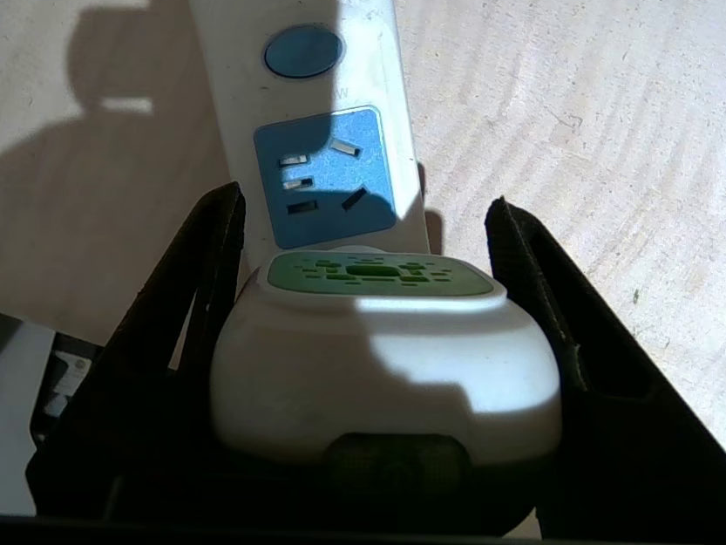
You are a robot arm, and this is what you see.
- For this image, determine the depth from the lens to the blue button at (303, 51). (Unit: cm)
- Looks like 13.7 cm.
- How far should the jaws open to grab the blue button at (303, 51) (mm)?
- It measures about 12 mm.
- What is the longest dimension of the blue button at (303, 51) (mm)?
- That's around 19 mm.
